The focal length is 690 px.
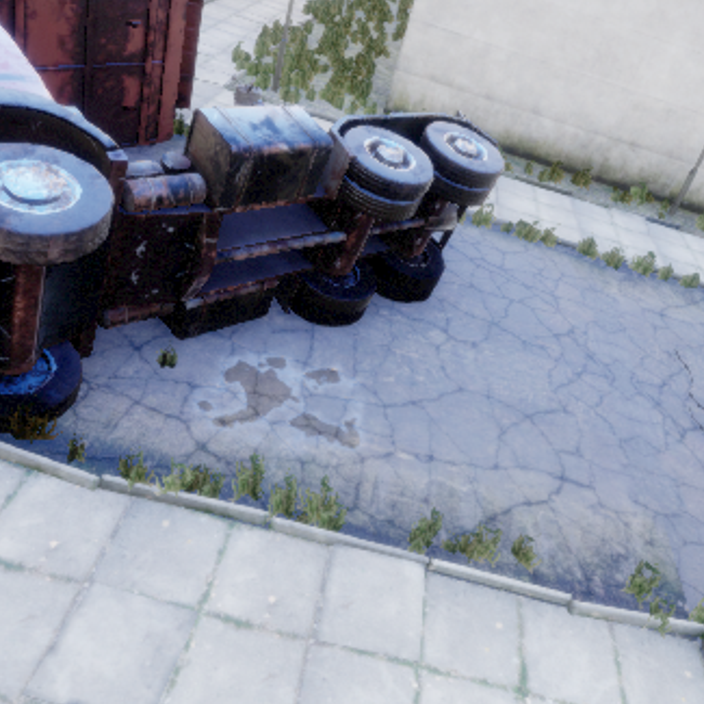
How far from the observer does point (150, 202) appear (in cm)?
719

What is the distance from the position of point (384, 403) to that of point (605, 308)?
5.77m

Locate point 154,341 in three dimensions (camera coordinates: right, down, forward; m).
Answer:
(-2.45, -0.19, 9.07)

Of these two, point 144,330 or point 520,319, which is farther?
point 520,319

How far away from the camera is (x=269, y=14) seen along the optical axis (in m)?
23.7

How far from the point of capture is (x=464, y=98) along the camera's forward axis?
17601 millimetres

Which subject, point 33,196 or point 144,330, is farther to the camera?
point 144,330

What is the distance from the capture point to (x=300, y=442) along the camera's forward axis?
8.27m

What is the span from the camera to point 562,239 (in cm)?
1434

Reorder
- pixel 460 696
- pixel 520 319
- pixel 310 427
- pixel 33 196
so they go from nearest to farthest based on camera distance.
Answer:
1. pixel 33 196
2. pixel 460 696
3. pixel 310 427
4. pixel 520 319

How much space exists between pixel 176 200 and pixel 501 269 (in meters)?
7.20

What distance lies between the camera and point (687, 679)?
696 cm

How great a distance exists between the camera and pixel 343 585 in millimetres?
6885

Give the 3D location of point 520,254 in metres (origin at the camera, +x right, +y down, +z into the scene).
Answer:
(3.42, -2.00, 13.57)

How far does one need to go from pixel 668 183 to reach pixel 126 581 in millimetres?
17000

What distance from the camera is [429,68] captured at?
17312mm

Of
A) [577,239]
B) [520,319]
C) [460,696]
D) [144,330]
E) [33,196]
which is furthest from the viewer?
[577,239]

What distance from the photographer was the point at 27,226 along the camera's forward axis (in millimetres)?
5743

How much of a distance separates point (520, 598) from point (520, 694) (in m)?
0.98

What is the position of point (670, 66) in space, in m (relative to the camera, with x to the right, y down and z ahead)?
(8.06, -7.25, 16.23)

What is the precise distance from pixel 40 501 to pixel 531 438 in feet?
19.0

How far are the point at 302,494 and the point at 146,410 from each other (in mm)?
2025
